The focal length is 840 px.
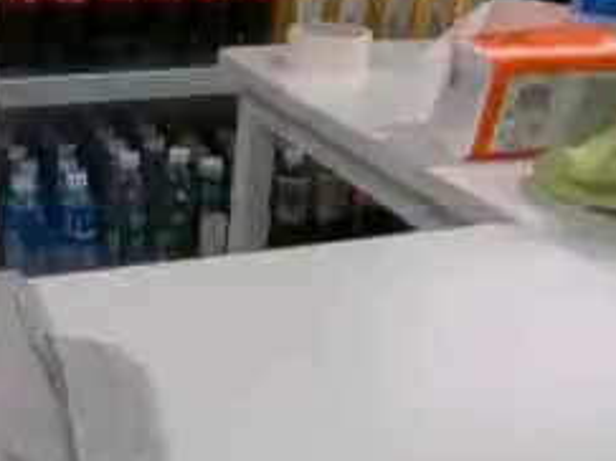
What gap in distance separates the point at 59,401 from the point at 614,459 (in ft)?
0.783

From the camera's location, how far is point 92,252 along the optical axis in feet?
4.149

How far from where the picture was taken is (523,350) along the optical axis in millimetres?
459

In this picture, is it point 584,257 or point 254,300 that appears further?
point 584,257

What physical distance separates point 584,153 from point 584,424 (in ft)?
1.018

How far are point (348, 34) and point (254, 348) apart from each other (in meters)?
0.708

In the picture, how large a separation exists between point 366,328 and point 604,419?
0.388ft

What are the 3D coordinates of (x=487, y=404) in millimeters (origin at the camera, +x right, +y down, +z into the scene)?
(81, 81, 408)

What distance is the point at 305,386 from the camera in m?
0.399

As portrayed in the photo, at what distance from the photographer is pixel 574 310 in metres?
0.508

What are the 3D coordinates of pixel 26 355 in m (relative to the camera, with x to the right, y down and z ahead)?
(-0.134, 0.059, 0.384)

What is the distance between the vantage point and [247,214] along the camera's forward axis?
1167mm

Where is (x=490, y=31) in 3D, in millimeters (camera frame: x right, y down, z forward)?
(148, -167, 788)

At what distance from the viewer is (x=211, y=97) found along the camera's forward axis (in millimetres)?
1456

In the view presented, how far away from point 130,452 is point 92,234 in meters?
0.960

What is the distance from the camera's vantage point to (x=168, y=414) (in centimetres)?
36.0

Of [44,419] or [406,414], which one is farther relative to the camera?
[406,414]

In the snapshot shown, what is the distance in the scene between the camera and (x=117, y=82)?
117.2 cm

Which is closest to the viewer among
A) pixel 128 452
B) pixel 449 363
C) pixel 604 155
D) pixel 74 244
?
pixel 128 452

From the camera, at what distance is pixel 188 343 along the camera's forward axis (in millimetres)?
418

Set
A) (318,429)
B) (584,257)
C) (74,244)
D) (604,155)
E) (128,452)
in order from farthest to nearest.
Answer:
1. (74,244)
2. (604,155)
3. (584,257)
4. (318,429)
5. (128,452)

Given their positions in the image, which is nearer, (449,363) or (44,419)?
(44,419)

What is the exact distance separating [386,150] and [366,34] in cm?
30.8
